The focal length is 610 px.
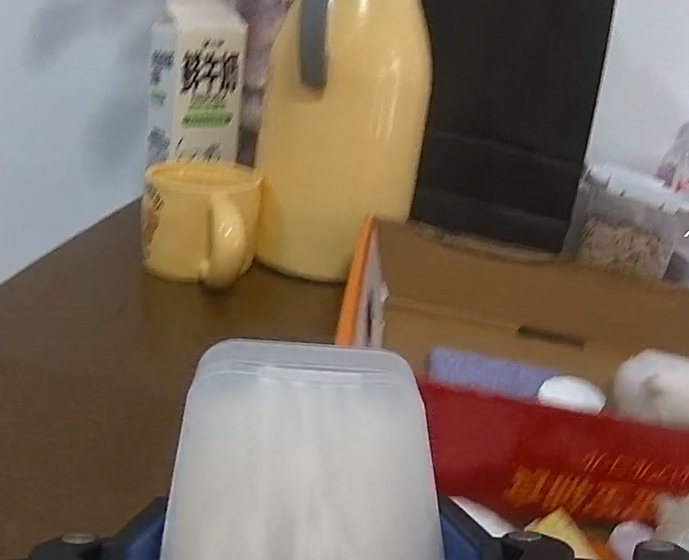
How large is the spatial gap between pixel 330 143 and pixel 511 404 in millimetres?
287

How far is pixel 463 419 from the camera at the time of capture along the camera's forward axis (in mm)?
247

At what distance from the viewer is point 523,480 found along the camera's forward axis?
10.13 inches

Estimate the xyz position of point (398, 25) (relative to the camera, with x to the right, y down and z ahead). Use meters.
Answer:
(0.044, -0.202, 0.455)

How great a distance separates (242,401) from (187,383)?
8.22 inches

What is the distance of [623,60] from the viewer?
63.6 centimetres

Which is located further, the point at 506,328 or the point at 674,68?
the point at 674,68

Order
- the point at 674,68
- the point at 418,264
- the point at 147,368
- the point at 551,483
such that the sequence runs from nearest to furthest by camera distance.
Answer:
1. the point at 551,483
2. the point at 147,368
3. the point at 418,264
4. the point at 674,68

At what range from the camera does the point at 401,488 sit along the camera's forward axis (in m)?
0.128

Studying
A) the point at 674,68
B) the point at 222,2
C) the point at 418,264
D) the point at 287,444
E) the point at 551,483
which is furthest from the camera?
the point at 674,68

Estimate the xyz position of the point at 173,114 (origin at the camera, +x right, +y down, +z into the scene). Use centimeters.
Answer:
(-15.7, -15.8, 54.3)

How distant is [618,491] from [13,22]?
0.878 meters

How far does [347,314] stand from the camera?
28.6 centimetres

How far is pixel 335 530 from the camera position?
117 mm

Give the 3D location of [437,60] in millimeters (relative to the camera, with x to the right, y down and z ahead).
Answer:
(94, -221, 580)

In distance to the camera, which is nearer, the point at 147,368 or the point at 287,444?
the point at 287,444

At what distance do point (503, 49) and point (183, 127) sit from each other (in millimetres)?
317

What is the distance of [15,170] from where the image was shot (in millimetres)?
791

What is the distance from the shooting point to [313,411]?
0.143m

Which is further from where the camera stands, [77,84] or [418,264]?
[77,84]

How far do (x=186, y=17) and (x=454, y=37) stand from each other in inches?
10.09

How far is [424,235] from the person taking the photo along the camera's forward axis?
453 mm

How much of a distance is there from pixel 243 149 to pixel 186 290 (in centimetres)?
20.8
